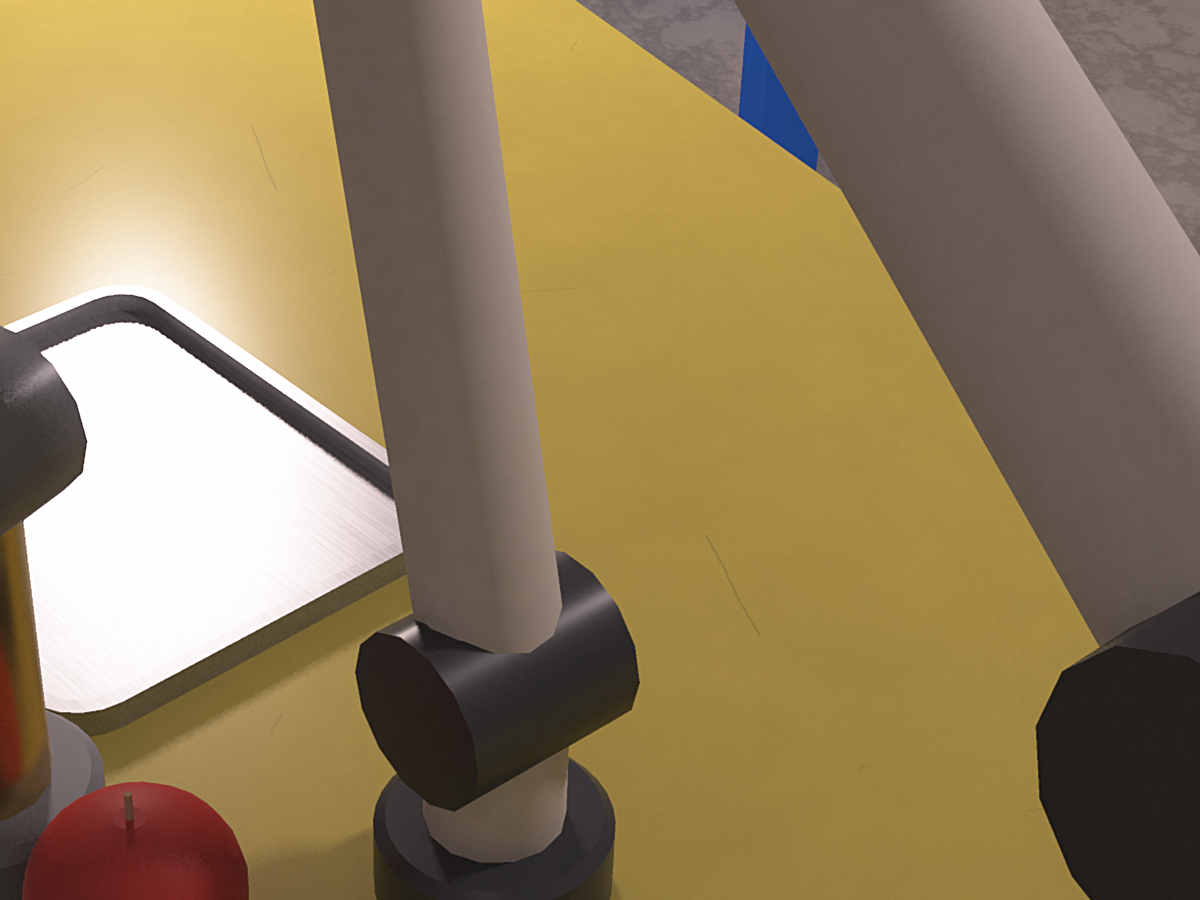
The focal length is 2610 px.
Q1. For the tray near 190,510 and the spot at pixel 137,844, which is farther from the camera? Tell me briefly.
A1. The tray near 190,510, by depth.

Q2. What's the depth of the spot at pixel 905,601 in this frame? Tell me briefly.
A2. It's about 101.0 cm away.

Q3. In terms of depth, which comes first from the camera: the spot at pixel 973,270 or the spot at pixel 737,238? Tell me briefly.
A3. The spot at pixel 973,270 is closest.

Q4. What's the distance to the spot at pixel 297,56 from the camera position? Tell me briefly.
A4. It's roughly 134.9 cm from the lens.

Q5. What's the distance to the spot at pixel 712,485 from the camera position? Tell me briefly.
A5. Roughly 106.5 cm from the viewpoint.

